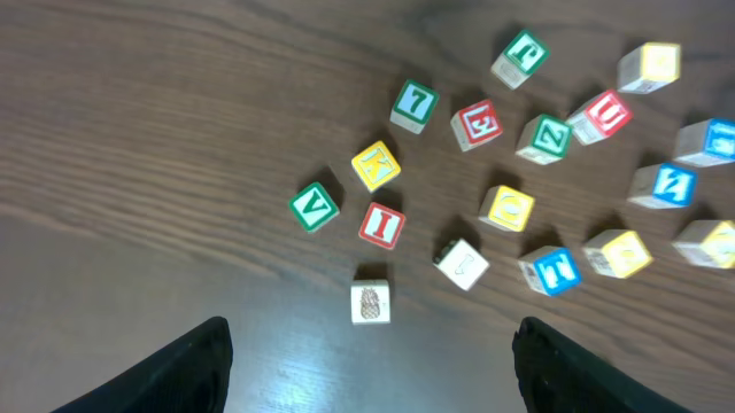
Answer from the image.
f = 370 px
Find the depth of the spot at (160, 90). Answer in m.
Close to 0.334 m.
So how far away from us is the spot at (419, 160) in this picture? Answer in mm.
Around 333 mm.
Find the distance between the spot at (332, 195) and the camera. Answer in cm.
Close to 33.0 cm.
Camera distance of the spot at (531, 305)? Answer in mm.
328 mm or so.
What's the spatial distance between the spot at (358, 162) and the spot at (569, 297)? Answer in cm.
Looks like 22.0 cm.
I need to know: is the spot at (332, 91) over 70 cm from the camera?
No
